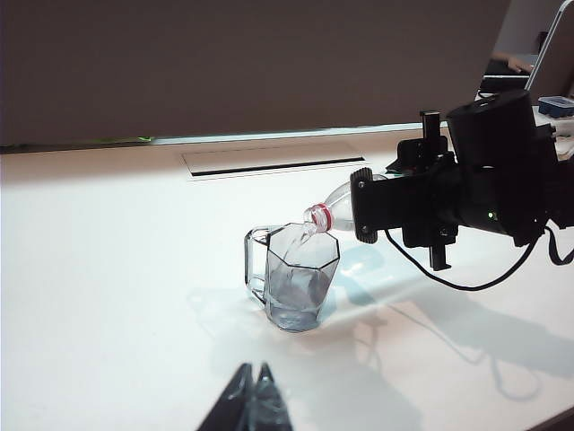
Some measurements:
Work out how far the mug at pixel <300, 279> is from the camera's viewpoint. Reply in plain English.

Its depth is about 41.8 cm.

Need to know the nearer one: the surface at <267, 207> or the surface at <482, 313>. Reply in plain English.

The closer one is the surface at <482, 313>.

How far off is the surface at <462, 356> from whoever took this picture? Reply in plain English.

46.9 cm, roughly.

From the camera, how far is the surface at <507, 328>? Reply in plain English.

Depth: 51.5 cm.

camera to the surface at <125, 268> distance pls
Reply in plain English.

Around 52.4 cm.

